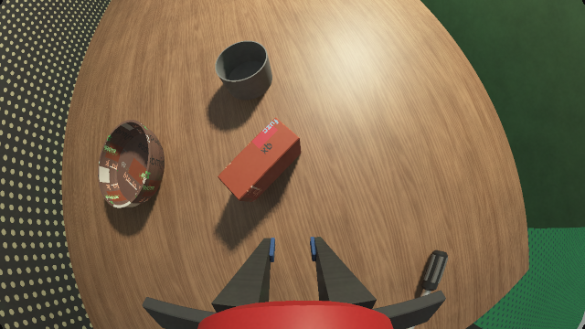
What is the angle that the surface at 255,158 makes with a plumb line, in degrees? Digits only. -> 90
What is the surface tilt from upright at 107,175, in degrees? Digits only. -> 8
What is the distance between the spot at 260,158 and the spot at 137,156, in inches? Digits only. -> 7
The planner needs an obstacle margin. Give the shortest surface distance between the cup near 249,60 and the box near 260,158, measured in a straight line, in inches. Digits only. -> 2
